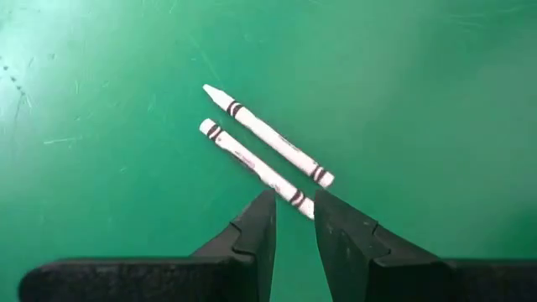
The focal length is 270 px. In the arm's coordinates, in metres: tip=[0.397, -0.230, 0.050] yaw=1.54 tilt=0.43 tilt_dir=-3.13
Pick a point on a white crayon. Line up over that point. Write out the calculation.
White crayon: pixel (304, 163)
Where the gripper would land: (290, 193)
Gap right in the picture ≈ 0.008 m
Gap up in the picture ≈ 0.017 m
Picture right, in the arm's axes = (cos(yaw), sin(yaw)) = (cos(1.54), sin(1.54)) = (0.031, 1.000)
Picture up, in the arm's axes = (-sin(yaw), cos(yaw)) = (-1.000, 0.031)
Move = gap right * picture right + gap up * picture up = 0.008 * (0.031, 1.000) + 0.017 * (-1.000, 0.031) = (-0.017, 0.009) m
Target = tip + move = (0.397, -0.230) + (-0.017, 0.009) = (0.380, -0.221) m
Distance to move = sqrt((-0.017)^2 + 0.009^2) = 0.019 m
Lined up already (within 0.02 m)? 0.019 < 0.02, so yes
